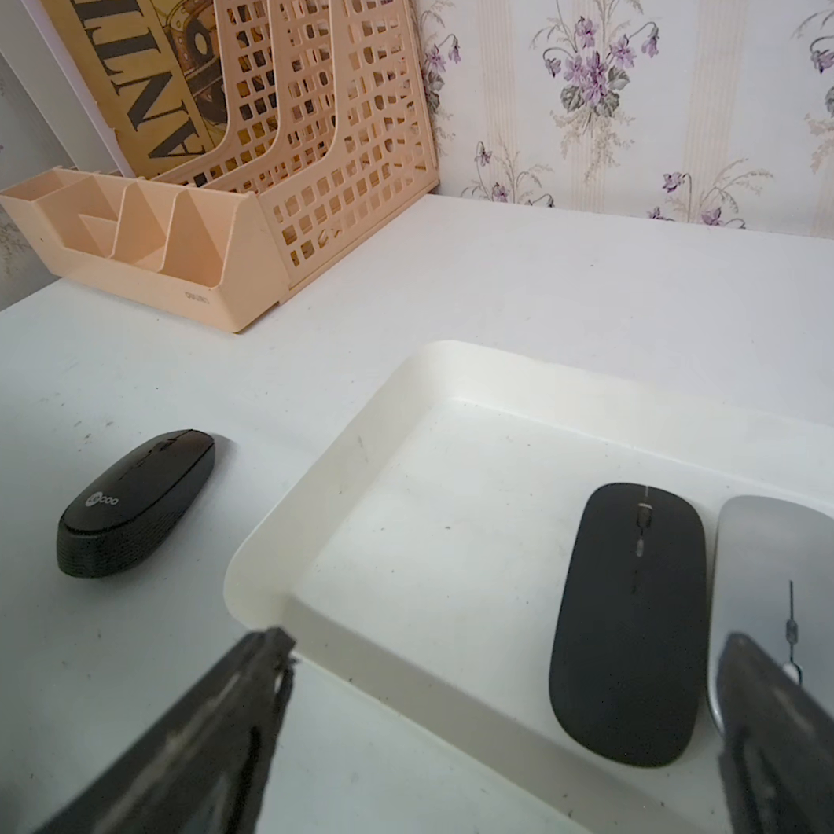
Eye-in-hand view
Exceeds 8 cm in width: the black mouse near (633, 612)?
Nope.
